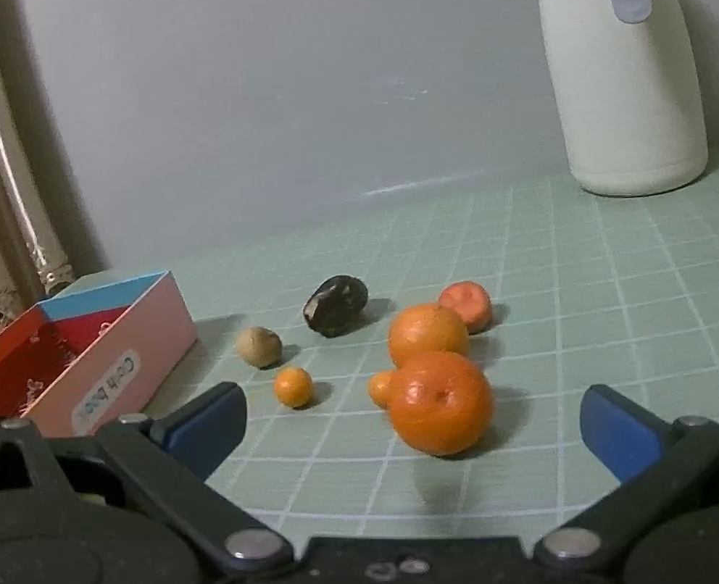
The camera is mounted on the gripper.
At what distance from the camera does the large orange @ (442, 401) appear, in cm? 20.2
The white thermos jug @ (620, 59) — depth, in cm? 34.4
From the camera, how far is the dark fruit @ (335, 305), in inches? 13.3
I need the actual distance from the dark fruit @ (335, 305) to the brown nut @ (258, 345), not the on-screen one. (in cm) 5.5
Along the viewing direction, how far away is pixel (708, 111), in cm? 44.3
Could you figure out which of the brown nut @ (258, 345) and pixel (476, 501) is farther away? brown nut @ (258, 345)
